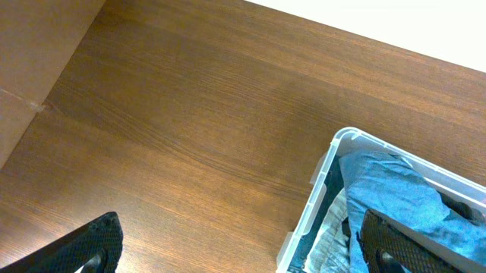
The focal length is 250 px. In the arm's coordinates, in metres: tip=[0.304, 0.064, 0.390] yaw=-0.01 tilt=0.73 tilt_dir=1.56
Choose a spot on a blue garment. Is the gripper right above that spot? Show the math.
Blue garment: at (387, 188)
Going straight down, the gripper lands at: (243, 210)
Error right in the picture ≈ 0.201 m
Error up in the picture ≈ 0.032 m
Picture right, in the arm's axes = (cos(yaw), sin(yaw)) = (cos(-0.01), sin(-0.01)) = (1.000, -0.010)
Picture up, in the arm's axes = (-sin(yaw), cos(yaw)) = (0.010, 1.000)
Move = error right × picture right + error up × picture up = 0.201 × (1.000, -0.010) + 0.032 × (0.010, 1.000) = (0.201, 0.030) m
New position = tip + move = (0.304, 0.064) + (0.201, 0.030) = (0.505, 0.094) m
Length of the move = √(0.201² + 0.030²) = 0.203 m
Lined up (within 0.02 m)? 0.203 ≥ 0.02, so no
